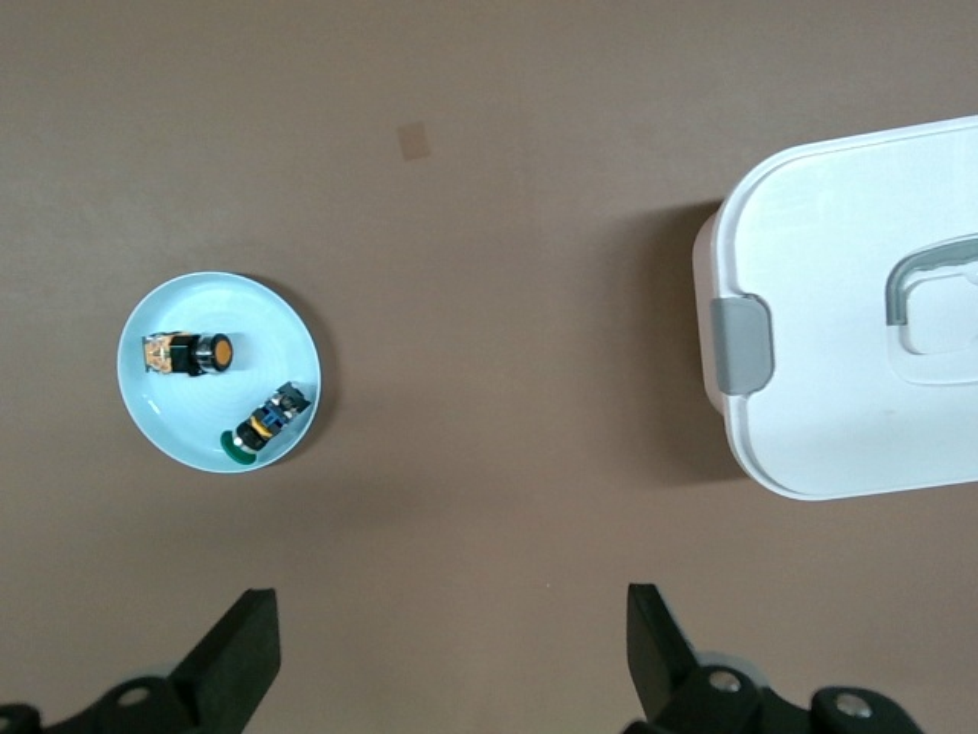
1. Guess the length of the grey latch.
65 mm
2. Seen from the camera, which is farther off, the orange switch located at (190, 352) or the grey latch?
the orange switch
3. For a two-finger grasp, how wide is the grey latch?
37 mm
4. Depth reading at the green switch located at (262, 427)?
516 mm
